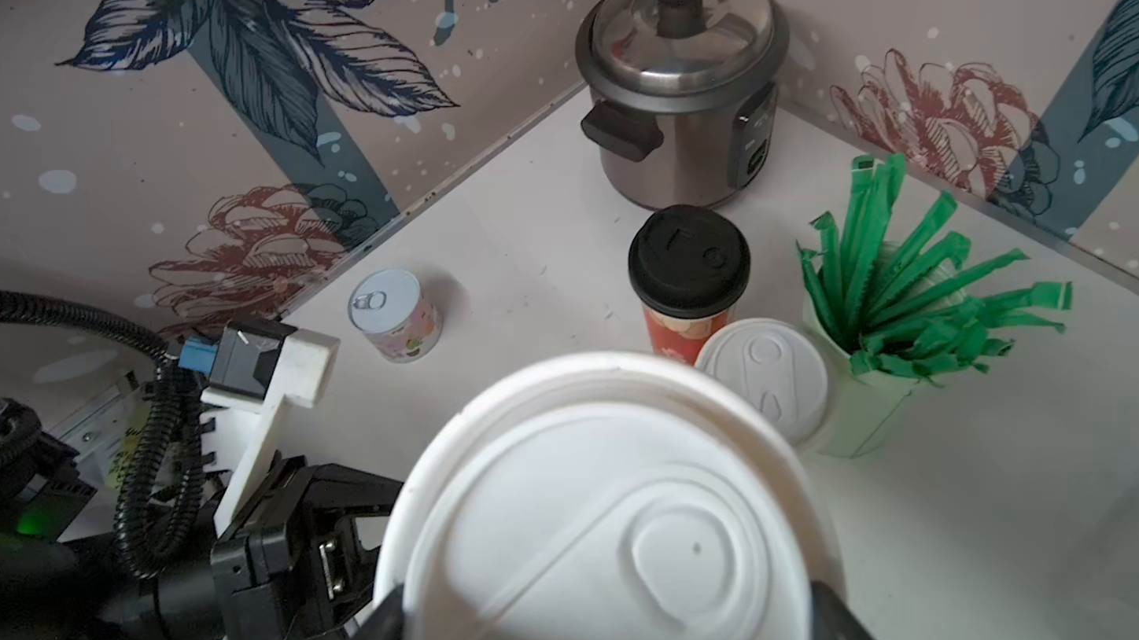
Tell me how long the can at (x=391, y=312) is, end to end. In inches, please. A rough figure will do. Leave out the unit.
4
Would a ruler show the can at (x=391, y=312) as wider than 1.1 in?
Yes.
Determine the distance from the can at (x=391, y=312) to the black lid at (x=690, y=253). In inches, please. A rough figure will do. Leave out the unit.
13
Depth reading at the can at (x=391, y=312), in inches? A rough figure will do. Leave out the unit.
21
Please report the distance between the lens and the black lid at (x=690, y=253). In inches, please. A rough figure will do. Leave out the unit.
15
